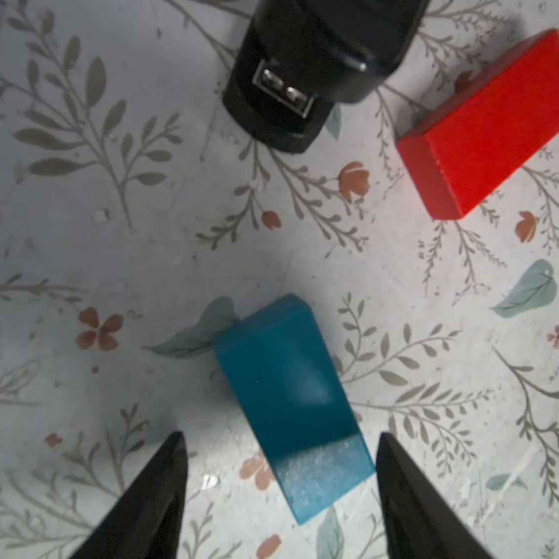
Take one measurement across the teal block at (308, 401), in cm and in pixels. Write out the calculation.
True span ≈ 2.8 cm
Edges: (253, 429), (341, 386)
Span in pixels = √((341 − 253)² + (429 − 386)²) = 98 px
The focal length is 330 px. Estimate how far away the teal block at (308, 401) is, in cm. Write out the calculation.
Distance from the camera = focal length × true span / span in pixels = 330 × 2.8 / 98 = 9.4 cm
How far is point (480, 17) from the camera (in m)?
0.12
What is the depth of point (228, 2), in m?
0.09
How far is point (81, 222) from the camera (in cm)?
9.0
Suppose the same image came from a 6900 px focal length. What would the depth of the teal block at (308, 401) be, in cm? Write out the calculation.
Distance from the camera = focal length × true span / span in pixels = 6900 × 2.8 / 98 = 197.1 cm
